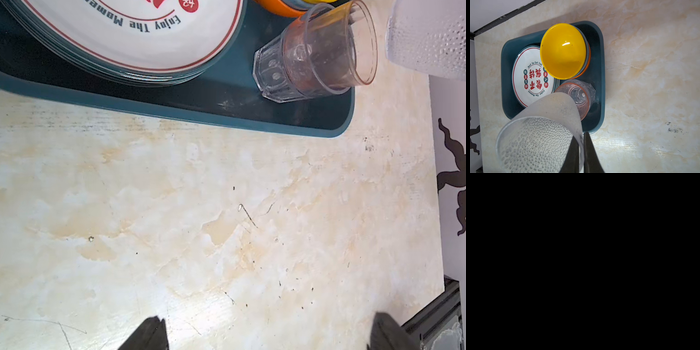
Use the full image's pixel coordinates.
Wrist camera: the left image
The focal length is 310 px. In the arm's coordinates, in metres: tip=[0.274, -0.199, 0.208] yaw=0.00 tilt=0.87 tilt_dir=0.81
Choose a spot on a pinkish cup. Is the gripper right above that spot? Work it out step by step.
Pinkish cup: at (320, 50)
Going straight down, the gripper lands at: (104, 254)
Error right in the picture ≈ 0.147 m
Error up in the picture ≈ 0.166 m
Picture right, in the arm's axes = (cos(yaw), sin(yaw)) = (cos(0.00), sin(0.00)) = (1.000, 0.000)
Picture up, in the arm's axes = (-sin(yaw), cos(yaw)) = (0.000, 1.000)
Move = error right × picture right + error up × picture up = 0.147 × (1.000, 0.000) + 0.166 × (0.000, 1.000) = (0.147, 0.166) m
Goal = tip + move = (0.274, -0.199) + (0.147, 0.166) = (0.421, -0.033) m
Distance to move = √(0.147² + 0.166²) = 0.222 m
Lined up (within 0.02 m)? 0.222 ≥ 0.02, so no
